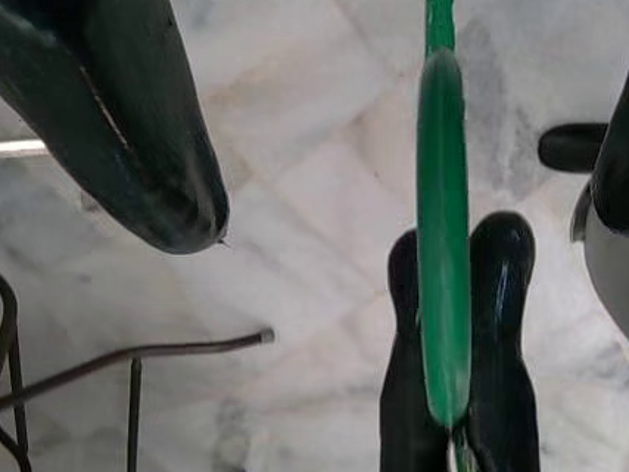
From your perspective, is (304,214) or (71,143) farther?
(304,214)

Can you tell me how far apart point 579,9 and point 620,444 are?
2.341 feet

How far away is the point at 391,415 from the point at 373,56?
70.1 centimetres

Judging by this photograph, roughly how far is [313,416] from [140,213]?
1.063 meters

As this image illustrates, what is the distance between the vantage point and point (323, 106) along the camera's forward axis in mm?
835

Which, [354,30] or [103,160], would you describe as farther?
[354,30]

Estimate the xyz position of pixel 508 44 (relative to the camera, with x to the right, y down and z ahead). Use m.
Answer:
(0.247, -0.243, 0.728)

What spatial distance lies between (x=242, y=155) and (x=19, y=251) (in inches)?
19.03

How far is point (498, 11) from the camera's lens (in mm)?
714

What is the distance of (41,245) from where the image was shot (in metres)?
1.072

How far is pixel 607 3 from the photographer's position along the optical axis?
68.0 cm

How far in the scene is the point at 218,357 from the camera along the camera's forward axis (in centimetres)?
108.0

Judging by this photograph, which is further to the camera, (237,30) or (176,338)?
(176,338)

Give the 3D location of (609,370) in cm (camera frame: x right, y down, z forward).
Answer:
(47.7, 21.8, 88.4)

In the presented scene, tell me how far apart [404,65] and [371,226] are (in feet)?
0.792

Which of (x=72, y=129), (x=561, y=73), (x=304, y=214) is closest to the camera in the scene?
(x=72, y=129)

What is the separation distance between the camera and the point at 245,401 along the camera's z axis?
1.114 meters

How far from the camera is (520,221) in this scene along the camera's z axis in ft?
0.423

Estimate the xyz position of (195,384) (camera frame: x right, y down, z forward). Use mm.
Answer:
(-228, 286, 1127)

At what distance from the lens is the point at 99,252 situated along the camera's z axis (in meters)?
1.045

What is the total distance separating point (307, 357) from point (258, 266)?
0.192 metres

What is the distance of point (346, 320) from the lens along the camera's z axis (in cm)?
97.2

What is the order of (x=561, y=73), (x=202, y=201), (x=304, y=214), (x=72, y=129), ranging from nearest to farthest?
1. (x=72, y=129)
2. (x=202, y=201)
3. (x=561, y=73)
4. (x=304, y=214)
